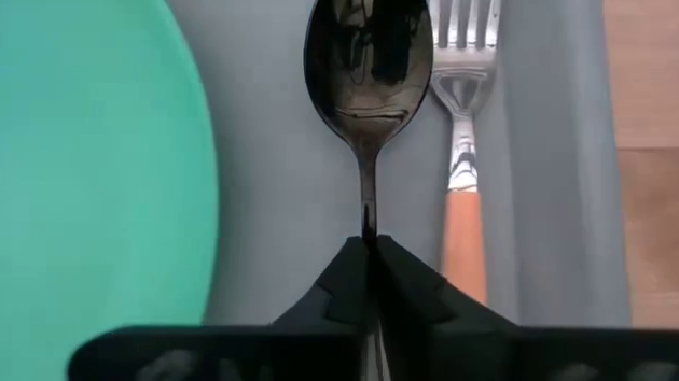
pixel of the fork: (466, 158)
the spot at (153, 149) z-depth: 0.115 metres
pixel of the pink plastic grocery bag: Not in this picture
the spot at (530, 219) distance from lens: 0.113 metres
